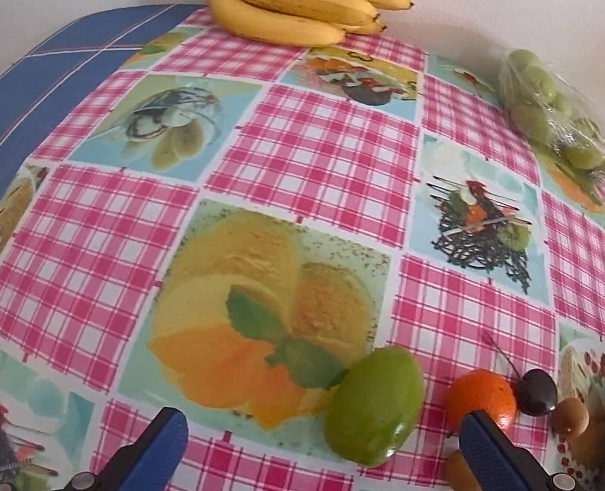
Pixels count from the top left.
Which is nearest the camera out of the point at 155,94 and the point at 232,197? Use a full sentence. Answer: Of the point at 155,94 and the point at 232,197, the lower depth value goes to the point at 232,197.
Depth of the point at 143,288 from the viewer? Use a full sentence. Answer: The camera is separated from the point at 143,288 by 15.9 cm.
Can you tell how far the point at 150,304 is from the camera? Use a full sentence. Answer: Relative to the camera, the point at 150,304 sits at a depth of 15.5 cm.
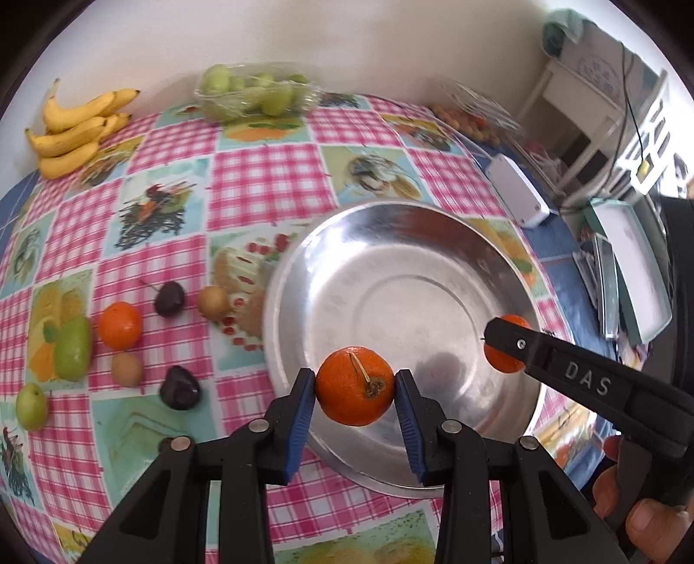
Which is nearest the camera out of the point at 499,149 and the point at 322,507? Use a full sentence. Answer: Of the point at 499,149 and the point at 322,507, the lower depth value goes to the point at 322,507.
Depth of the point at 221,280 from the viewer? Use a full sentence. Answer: The camera is separated from the point at 221,280 by 19.0 cm.
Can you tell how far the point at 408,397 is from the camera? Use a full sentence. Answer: Relative to the camera, the point at 408,397 sits at a depth of 9.3 cm.
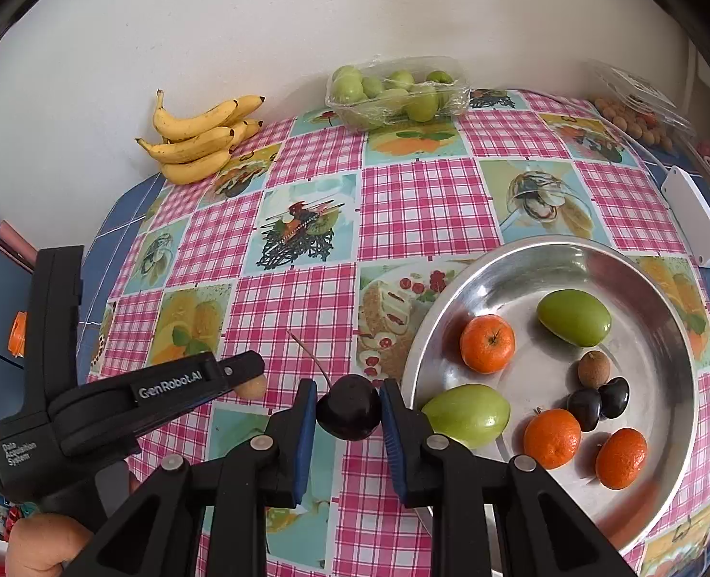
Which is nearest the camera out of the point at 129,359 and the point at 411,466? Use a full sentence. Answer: Of the point at 129,359 and the point at 411,466, the lower depth value goes to the point at 411,466.
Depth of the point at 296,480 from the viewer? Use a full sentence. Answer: The camera is separated from the point at 296,480 by 6.5 cm.
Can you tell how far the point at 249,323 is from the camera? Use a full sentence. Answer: Relative to the camera, the point at 249,323 sits at a depth of 25.1 cm.
